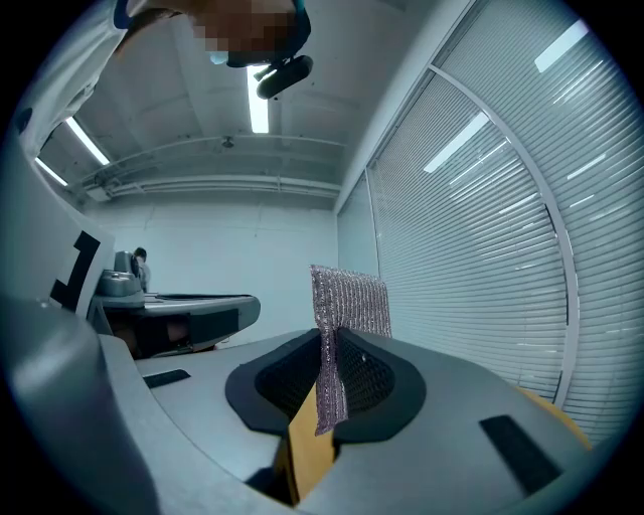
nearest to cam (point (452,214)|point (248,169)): point (452,214)
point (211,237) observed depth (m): 2.13
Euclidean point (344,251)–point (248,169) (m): 2.22
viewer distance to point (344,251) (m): 1.97
